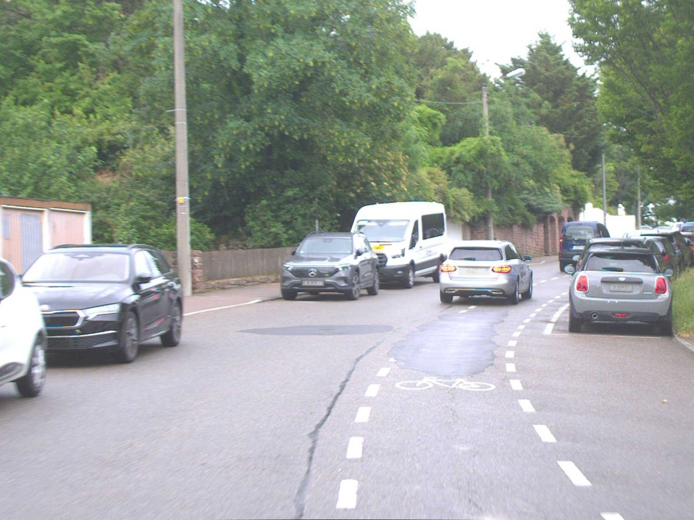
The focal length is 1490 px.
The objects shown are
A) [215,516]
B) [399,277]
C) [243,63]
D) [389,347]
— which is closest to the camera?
[215,516]

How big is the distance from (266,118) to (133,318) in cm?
2957

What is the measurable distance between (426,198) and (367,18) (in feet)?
27.9

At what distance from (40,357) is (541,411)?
488 cm

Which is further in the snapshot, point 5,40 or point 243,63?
point 5,40

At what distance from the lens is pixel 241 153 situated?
153 ft

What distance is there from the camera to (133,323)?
60.6ft

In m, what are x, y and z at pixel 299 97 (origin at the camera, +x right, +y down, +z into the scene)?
(-1.54, -5.20, 47.82)

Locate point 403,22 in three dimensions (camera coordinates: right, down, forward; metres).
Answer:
(1.79, -7.53, 47.35)

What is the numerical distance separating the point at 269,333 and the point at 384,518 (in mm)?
17544

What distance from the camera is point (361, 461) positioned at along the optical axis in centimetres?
1089

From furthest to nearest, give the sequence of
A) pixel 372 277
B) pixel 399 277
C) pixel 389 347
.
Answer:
1. pixel 399 277
2. pixel 372 277
3. pixel 389 347

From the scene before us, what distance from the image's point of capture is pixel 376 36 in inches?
1863

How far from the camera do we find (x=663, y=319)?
2416cm

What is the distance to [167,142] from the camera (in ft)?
157

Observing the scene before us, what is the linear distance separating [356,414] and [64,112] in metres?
38.8

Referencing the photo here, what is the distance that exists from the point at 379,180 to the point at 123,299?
108ft

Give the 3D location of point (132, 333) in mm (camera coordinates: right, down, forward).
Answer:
(-2640, 899, 18313)

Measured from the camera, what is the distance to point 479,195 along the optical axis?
228ft

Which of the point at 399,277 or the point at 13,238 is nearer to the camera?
the point at 13,238

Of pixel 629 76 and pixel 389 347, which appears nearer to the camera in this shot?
pixel 389 347

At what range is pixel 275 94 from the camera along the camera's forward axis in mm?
45645

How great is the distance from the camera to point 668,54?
27.4 metres
